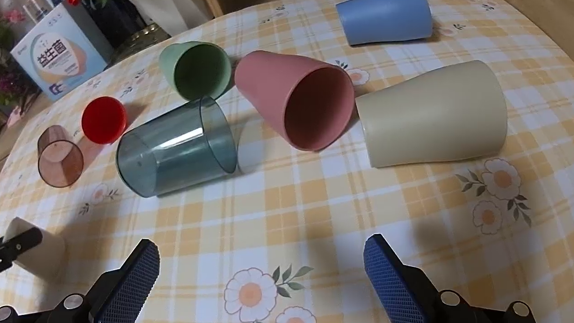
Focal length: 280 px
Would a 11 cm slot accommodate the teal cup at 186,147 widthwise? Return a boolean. true
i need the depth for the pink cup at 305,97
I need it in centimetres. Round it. approx. 25 cm
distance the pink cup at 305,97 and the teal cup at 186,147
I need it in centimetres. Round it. approx. 12 cm
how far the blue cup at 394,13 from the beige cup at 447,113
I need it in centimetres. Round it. approx. 17 cm
